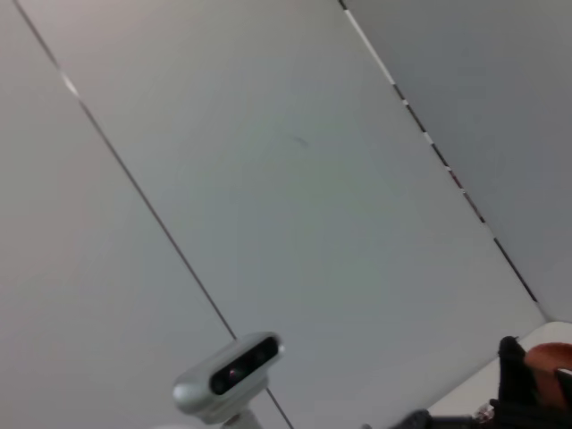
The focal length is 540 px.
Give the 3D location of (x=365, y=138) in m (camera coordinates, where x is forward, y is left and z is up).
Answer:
(0.837, -0.113, 0.119)

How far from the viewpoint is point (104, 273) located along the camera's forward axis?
78.0 cm

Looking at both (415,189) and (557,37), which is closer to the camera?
(557,37)

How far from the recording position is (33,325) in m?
0.765

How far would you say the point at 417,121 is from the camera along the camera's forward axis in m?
0.847

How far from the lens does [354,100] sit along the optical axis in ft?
2.750

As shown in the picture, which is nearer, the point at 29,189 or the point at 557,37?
the point at 557,37

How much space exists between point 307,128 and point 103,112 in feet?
0.987

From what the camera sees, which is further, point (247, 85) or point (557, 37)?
point (247, 85)

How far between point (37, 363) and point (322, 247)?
43.5cm

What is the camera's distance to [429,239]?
2.756 feet

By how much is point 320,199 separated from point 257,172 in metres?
0.103

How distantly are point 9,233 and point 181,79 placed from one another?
1.075 feet

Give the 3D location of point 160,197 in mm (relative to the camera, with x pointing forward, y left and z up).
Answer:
(794, 193, 28)

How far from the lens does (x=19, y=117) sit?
2.543 ft

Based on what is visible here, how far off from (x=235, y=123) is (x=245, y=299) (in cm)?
26.4

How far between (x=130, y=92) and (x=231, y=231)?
25.1cm

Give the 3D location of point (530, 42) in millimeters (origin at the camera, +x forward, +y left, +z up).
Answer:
(625, -272, 198)

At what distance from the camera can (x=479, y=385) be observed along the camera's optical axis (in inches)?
31.74

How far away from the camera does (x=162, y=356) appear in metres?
0.784

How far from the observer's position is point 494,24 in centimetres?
65.7
